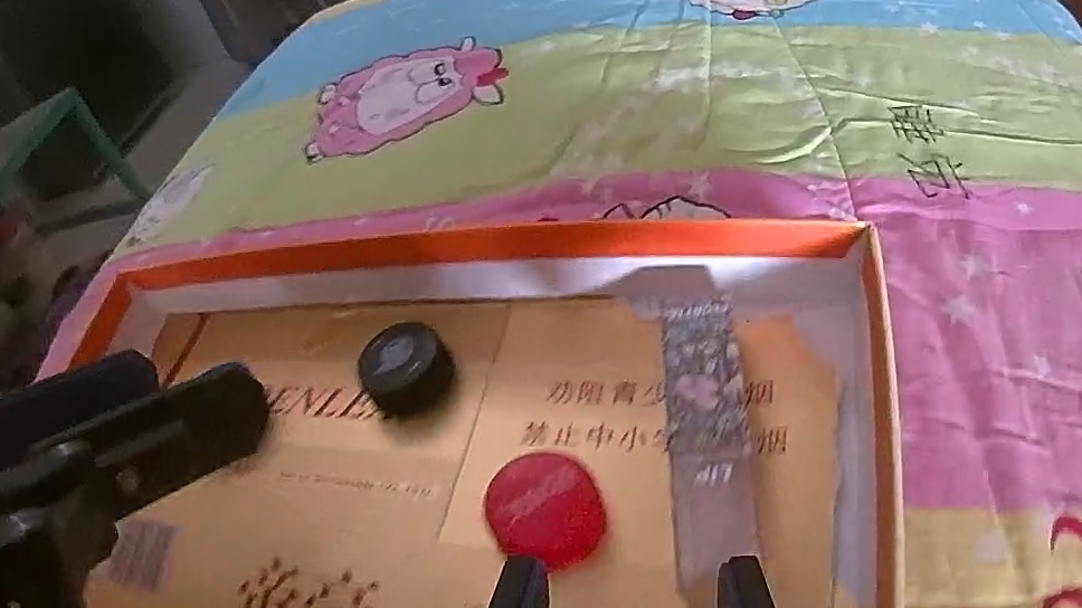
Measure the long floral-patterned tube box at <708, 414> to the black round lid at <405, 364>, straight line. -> About 3.7 inches.
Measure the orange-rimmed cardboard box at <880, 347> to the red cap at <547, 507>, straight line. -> About 3.5 inches.
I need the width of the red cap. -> About 1.2 inches.
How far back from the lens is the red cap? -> About 6.5 inches.
